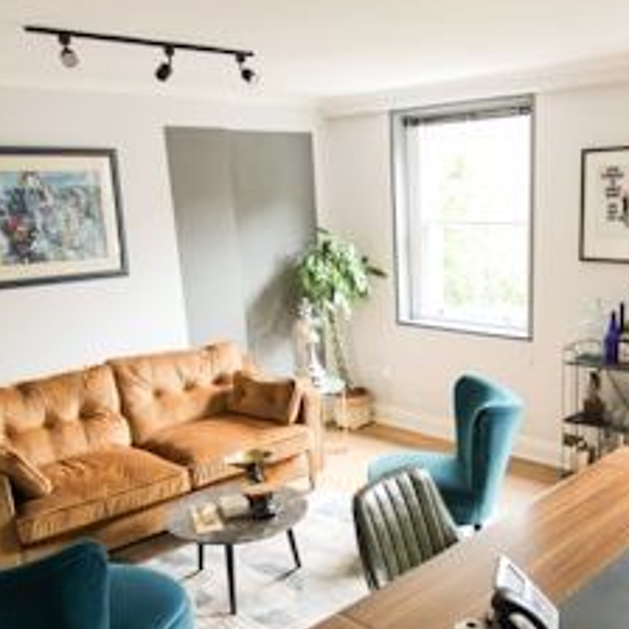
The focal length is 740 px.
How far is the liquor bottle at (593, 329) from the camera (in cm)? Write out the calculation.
Edge pixels: (597, 297), (589, 353)
Physical size ~ 35.2 cm
Apparent size = sqrt((597 - 589)**2 + (353 - 297)**2) = 57 px
Depth = focal length * physical size / apparent size = 740 * 35.2 / 57 = 457.0 cm
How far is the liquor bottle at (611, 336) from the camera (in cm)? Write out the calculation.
Edge pixels: (614, 308), (609, 362)
Physical size ~ 31.4 cm
Apparent size = sqrt((614 - 609)**2 + (362 - 308)**2) = 54 px
Depth = focal length * physical size / apparent size = 740 * 31.4 / 54 = 430.3 cm
